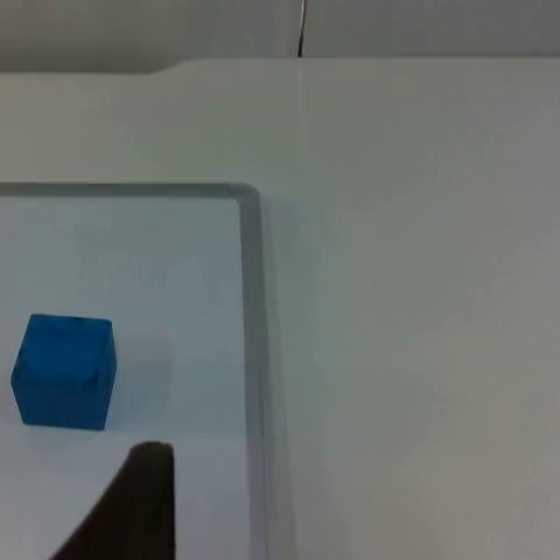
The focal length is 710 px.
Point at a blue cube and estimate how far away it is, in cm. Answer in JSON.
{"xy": [67, 362], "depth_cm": 41.4}
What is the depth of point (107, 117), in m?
0.673
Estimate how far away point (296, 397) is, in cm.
46.1
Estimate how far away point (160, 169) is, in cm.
61.9
